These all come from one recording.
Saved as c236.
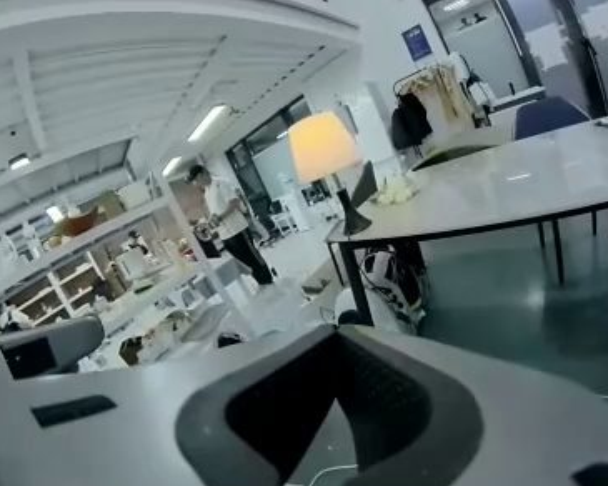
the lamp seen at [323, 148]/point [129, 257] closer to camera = lamp seen at [323, 148]
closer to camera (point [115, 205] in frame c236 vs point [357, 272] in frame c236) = point [357, 272] in frame c236
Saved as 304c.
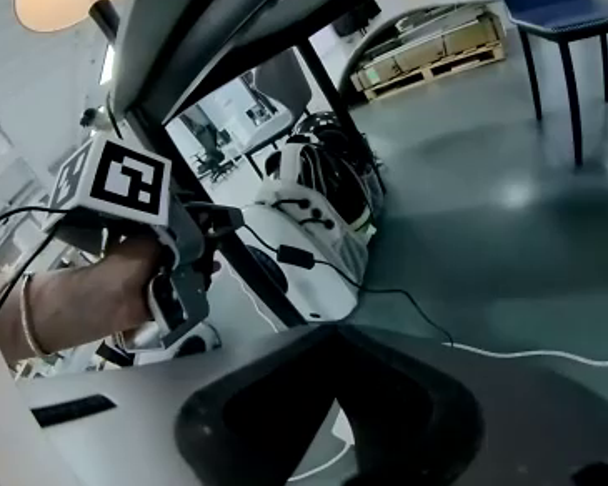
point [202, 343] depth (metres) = 0.8
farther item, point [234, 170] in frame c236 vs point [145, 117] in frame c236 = point [234, 170] in frame c236
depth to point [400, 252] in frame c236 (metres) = 1.3
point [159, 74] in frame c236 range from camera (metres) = 2.3
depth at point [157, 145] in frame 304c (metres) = 0.3
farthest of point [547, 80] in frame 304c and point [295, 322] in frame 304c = point [547, 80] in frame 304c
